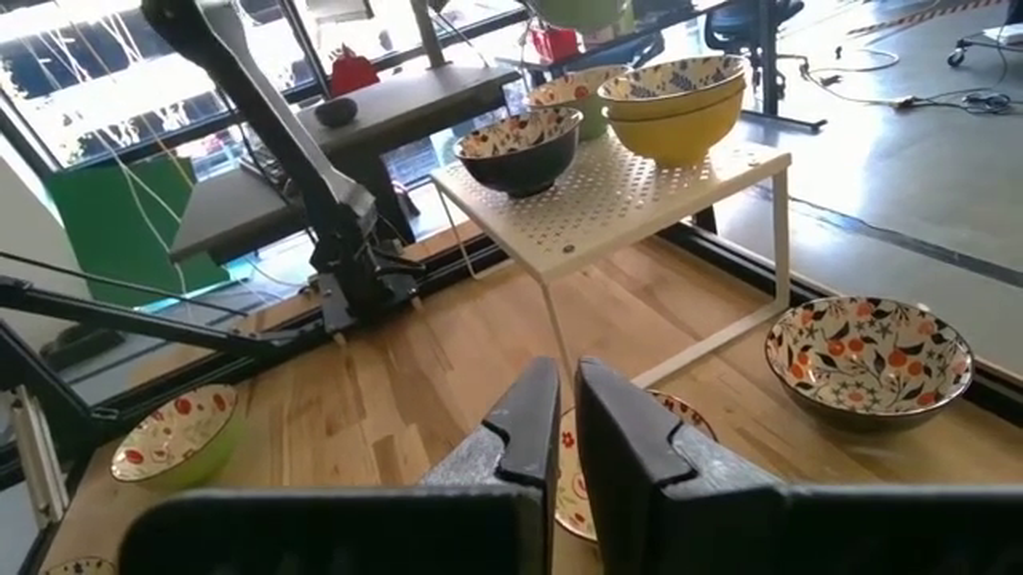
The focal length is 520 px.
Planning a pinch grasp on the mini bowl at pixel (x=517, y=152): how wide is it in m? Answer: ~0.099 metres
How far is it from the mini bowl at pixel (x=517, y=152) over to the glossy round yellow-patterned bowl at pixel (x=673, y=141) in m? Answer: ~0.126 metres
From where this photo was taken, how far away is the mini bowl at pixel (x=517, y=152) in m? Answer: ~0.429 metres
